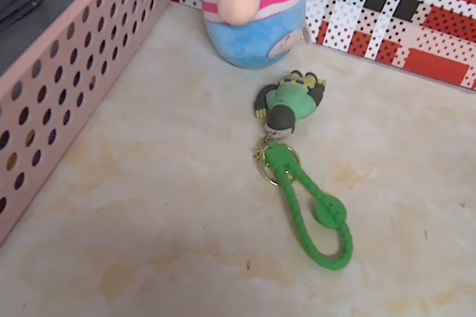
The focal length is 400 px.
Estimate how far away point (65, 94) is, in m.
0.217
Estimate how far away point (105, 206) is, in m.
0.231
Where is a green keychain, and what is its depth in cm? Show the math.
Pixel: (289, 100)
Edges: (282, 78), (314, 261)
Span in pixels = sqrt((314 - 282)^2 + (261 - 78)^2) = 186 px
Real span: about 12.9 cm
Distance = focal length * real span / span in pixels = 400 * 12.9 / 186 = 27.7 cm
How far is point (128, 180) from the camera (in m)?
0.244
